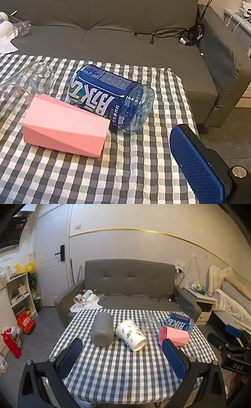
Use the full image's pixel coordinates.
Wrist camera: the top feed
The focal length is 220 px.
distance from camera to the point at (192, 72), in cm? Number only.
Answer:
87.1
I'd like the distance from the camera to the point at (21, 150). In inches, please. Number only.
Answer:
10.3
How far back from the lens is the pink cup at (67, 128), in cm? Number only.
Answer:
24.4
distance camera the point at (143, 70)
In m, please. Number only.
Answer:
0.442
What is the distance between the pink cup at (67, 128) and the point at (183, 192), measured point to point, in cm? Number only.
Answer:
16.2
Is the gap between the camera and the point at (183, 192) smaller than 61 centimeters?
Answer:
yes
